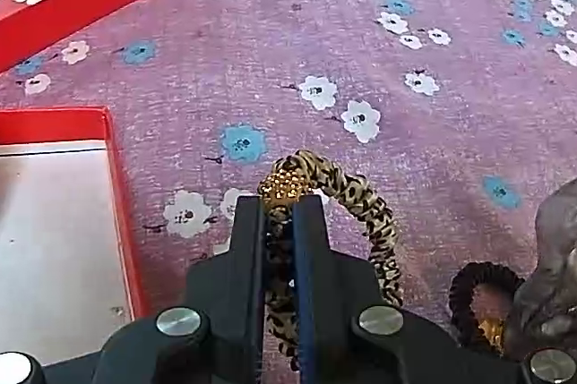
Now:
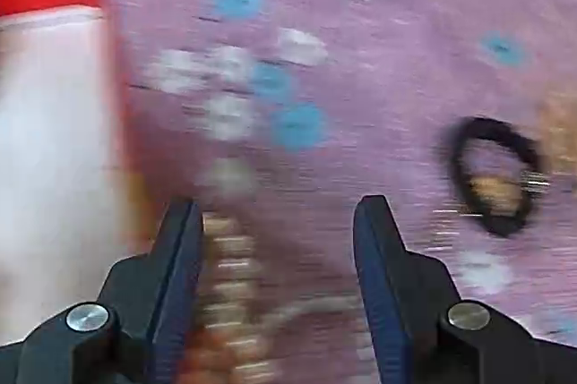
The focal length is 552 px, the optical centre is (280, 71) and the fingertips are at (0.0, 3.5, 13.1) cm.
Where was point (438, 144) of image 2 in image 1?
[439, 289]
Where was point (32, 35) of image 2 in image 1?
[41, 165]
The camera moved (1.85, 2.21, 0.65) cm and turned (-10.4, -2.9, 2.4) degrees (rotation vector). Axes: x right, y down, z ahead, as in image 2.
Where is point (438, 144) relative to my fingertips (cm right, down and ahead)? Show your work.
Same point in image 1: (439, 289)
Lens distortion: too large to triangulate
Depth by eye ~ 24.0 cm
Right of the camera ~ 7.1 cm
Down from the camera ~ 3.3 cm
Offset = (right, down, depth) - fingertips = (7.1, 3.3, 24.0) - (0.0, 3.5, 13.1) = (7.1, -0.2, 10.9) cm
Would the fingertips close on that exact spot? no
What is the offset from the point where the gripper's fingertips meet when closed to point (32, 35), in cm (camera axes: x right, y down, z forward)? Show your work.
Same point in image 1: (41, 165)
Lens distortion: large, but it has little effect on this depth
Corrected for the turn = (41, 165) rotated by (10.4, 2.9, -2.4) degrees = (79, 72)
Parallax in x = 79 - 32 = 47 px
Pixels from centre = 79 - 280 = -201 px
Depth = (focal length * move right - pixels from centre * move ahead) / parallax = (552 * 1.85 - (-201) * 0.65) / 47 = (1021.2 - (-130.65)) / 47 = 1151.85 / 47 = 24.5 cm
Right of the camera ~ -11.9 cm
Down from the camera ~ -1.7 cm
Offset = (right, down, depth) - fingertips = (-11.9, -1.7, 24.5) - (0.0, 3.5, 13.1) = (-11.9, -5.2, 11.4) cm
Would the fingertips close on that exact spot? no
